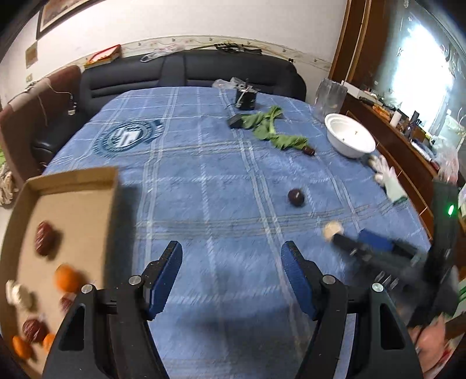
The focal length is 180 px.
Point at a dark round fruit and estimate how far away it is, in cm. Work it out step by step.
Position in the image: (296, 197)
Endpoints: (292, 188), (300, 206)
Size in the image = √((300 − 292)² + (206 − 188)²) = 20 px
True size ≈ 2.8 cm
Distance from the camera = focal length × true size ÷ size in the image = 180 × 2.8 ÷ 20 = 25.2 cm
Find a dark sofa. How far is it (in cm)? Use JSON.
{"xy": [189, 73], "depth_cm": 98.5}
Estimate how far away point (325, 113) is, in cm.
44.1
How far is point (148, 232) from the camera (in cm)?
18.8
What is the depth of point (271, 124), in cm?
39.0
